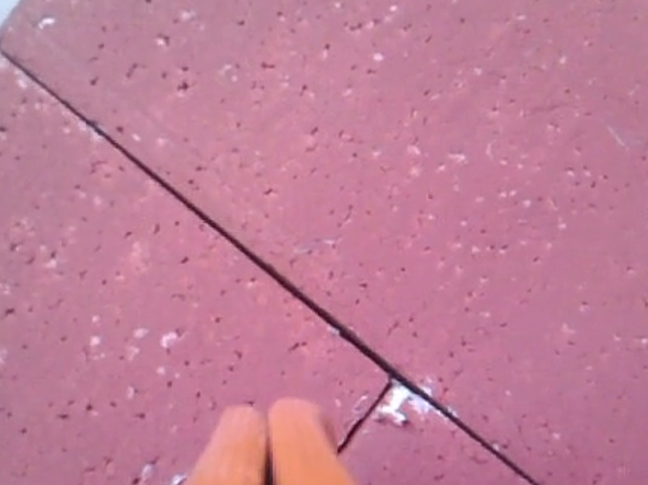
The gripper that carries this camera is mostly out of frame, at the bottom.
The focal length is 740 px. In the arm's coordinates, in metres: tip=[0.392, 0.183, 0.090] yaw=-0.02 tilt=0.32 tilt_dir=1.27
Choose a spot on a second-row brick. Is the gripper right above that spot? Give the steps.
Second-row brick: at (23, 356)
Where the gripper would land: (246, 384)
Gap right in the image ≈ -0.052 m
Gap up in the image ≈ 0.008 m
Image right, in the arm's axes = (cos(yaw), sin(yaw)) = (cos(-0.02), sin(-0.02)) = (1.000, -0.020)
Image up, in the arm's axes = (-sin(yaw), cos(yaw)) = (0.020, 1.000)
Move = gap right × image right + gap up × image up = -0.052 × (1.000, -0.020) + 0.008 × (0.020, 1.000) = (-0.052, 0.009) m
Target = tip + move = (0.392, 0.183) + (-0.052, 0.009) = (0.340, 0.192) m
Length of the move = √((-0.052)² + 0.009²) = 0.053 m
Lined up (within 0.02 m)? 0.053 ≥ 0.02, so no
